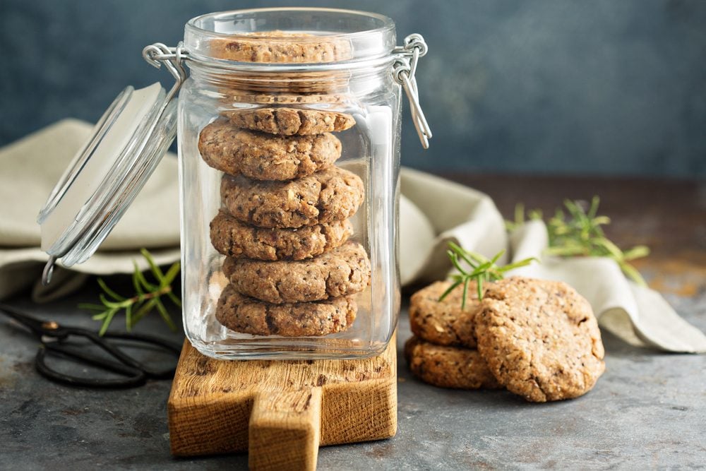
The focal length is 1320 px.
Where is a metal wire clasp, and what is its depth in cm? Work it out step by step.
Position in the image: (409, 82)
Opposite edges: (407, 37), (425, 148)
Apparent span = sqrt((425 - 407)^2 + (148 - 37)^2) = 112 px
True span: about 5.4 cm
Distance = focal length * true span / apparent span = 1320 * 5.4 / 112 = 63.6 cm
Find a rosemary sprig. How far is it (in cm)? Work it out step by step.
Position in the image: (584, 235)
Opposite edges: (517, 205), (646, 283)
Apparent span = sqrt((646 - 517)^2 + (283 - 205)^2) = 151 px
True span: about 9.5 cm
Distance = focal length * true span / apparent span = 1320 * 9.5 / 151 = 83.0 cm
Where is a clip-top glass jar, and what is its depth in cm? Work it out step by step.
Position in the image: (271, 178)
Opposite edges: (265, 356), (277, 8)
Apparent span = sqrt((277 - 265)^2 + (356 - 8)^2) = 348 px
True span: about 16.2 cm
Distance = focal length * true span / apparent span = 1320 * 16.2 / 348 = 61.4 cm
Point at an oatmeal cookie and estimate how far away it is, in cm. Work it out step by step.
Position in the image: (302, 276)
Opposite edges: (230, 282), (368, 270)
Apparent span = sqrt((368 - 230)^2 + (282 - 270)^2) = 139 px
True span: about 6.4 cm
Distance = focal length * true span / apparent span = 1320 * 6.4 / 139 = 60.8 cm
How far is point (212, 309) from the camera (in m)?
0.651
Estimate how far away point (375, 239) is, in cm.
63.6
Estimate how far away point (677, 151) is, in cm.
109.7
